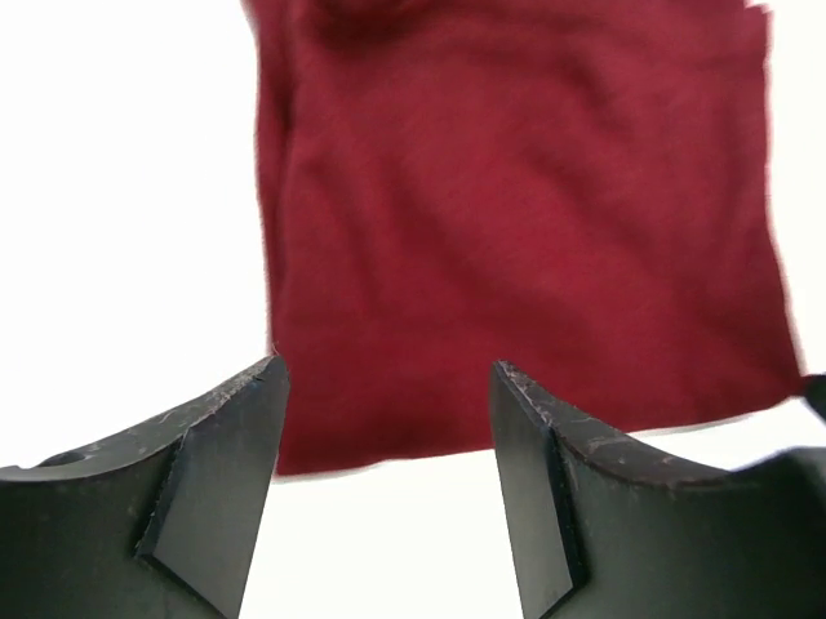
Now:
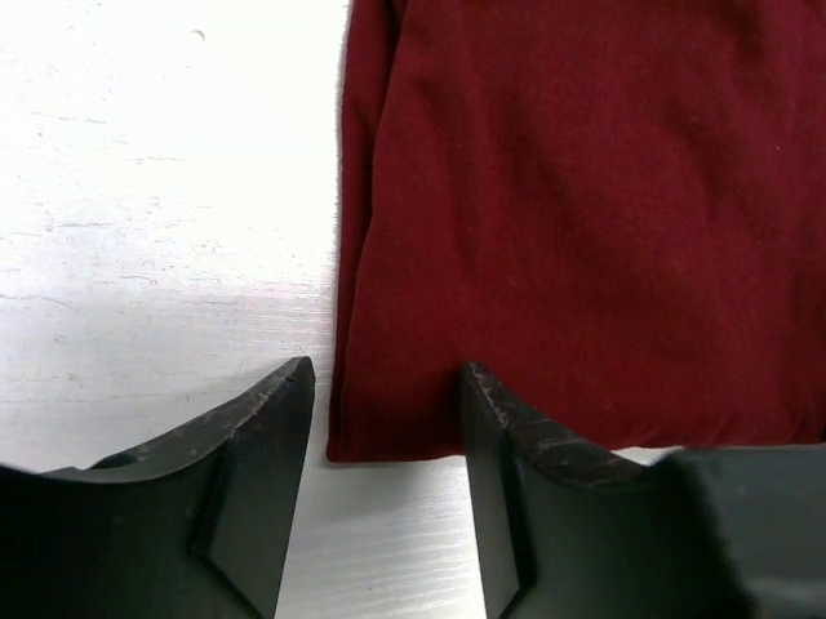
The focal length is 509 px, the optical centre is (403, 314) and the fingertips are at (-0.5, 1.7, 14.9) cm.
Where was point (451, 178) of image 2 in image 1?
[346, 235]
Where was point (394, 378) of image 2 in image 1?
[317, 405]
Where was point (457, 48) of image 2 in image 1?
[337, 132]
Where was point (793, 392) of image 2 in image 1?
[686, 379]
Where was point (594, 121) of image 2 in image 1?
[465, 173]
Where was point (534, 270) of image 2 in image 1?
[430, 301]
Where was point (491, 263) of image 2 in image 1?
[389, 300]
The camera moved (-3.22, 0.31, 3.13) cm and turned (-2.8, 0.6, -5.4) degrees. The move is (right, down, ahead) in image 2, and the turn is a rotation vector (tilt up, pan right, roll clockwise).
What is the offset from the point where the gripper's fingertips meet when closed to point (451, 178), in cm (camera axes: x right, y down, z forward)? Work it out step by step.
Same point in image 1: (346, 235)
Lens distortion: small
Corrected for the turn = (346, 235) rotated by (2.8, -0.6, 5.4) degrees = (349, 204)
Shift in x = 349 - 451 = -102 px
Pixels from centre = 349 - 403 = -54 px
Depth = (focal length · move right - pixels from centre · move ahead) / shift = (509 · (-3.22) - (-54) · 3.13) / (-102) = (-1638.98 - (-169.02)) / (-102) = -1469.96 / (-102) = 14.4 cm
Right of the camera = (x - centre x) · depth / focal length = (451 - 403) · 14.4 / 509 = 1.4 cm
Down from the camera = (y - centre y) · depth / focal length = (178 - 314) · 14.4 / 509 = -3.8 cm
Offset = (right, down, depth) - fingertips = (1.4, -3.8, 14.4) - (-0.5, 1.7, 14.9) = (1.9, -5.5, -0.5) cm
Is that point where the fingertips would close? no
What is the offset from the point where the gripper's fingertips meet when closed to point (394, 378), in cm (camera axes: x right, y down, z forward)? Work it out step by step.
Same point in image 1: (317, 405)
Lens distortion: small
Corrected for the turn = (317, 405) rotated by (2.8, -0.6, 5.4) degrees = (305, 371)
Shift in x = 305 - 394 = -89 px
Pixels from centre = 305 - 403 = -98 px
Depth = (focal length · move right - pixels from centre · move ahead) / shift = (509 · (-3.22) - (-98) · 3.13) / (-89) = (-1638.98 - (-306.74)) / (-89) = -1332.24 / (-89) = 15.0 cm
Right of the camera = (x - centre x) · depth / focal length = (394 - 403) · 15.0 / 509 = -0.3 cm
Down from the camera = (y - centre y) · depth / focal length = (378 - 314) · 15.0 / 509 = 1.9 cm
Offset = (right, down, depth) - fingertips = (-0.3, 1.9, 15.0) - (-0.5, 1.7, 14.9) = (0.2, 0.2, 0.1) cm
Is that point where the fingertips would close? yes
